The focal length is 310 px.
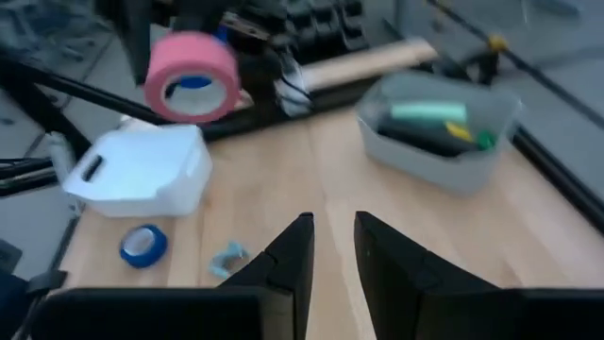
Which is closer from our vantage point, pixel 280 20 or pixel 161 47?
pixel 161 47

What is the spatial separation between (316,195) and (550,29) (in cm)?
266.6

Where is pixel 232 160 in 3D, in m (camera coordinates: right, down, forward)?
(-0.129, -0.022, 0.558)

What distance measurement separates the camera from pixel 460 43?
225.5 centimetres

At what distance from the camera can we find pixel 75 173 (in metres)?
0.489

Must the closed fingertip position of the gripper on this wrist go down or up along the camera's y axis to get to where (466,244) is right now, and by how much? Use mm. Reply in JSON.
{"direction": "down", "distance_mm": 69}

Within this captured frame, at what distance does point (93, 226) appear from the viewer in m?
0.513

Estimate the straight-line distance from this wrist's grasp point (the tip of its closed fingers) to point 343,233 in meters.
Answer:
0.315

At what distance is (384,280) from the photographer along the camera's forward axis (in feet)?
0.251

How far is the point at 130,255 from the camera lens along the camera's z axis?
1.390 feet

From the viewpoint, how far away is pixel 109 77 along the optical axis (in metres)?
2.788

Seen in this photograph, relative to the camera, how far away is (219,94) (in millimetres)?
208

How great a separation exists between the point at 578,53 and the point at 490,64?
2.057m

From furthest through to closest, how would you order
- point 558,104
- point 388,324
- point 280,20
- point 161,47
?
point 558,104 > point 280,20 > point 161,47 > point 388,324

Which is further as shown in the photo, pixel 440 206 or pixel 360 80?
pixel 360 80

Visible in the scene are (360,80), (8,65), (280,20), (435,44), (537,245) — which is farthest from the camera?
(435,44)

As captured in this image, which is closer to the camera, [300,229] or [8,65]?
[300,229]

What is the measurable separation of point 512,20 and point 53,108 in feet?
9.681

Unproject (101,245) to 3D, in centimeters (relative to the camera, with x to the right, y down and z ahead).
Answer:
(-32.0, 11.5, 48.1)

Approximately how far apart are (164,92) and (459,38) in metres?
2.647

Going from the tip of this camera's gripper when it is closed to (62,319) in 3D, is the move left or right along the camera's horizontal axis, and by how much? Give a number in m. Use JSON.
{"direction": "left", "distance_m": 0.039}

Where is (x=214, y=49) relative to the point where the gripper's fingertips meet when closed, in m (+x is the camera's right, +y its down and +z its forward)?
(-0.068, -0.098, 0.089)

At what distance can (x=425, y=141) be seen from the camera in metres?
0.425

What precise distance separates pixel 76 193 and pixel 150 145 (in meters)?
0.132

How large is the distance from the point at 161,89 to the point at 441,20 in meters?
2.935

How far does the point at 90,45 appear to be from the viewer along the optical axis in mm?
3335

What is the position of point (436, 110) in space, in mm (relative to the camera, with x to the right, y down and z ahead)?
(203, -93, 463)
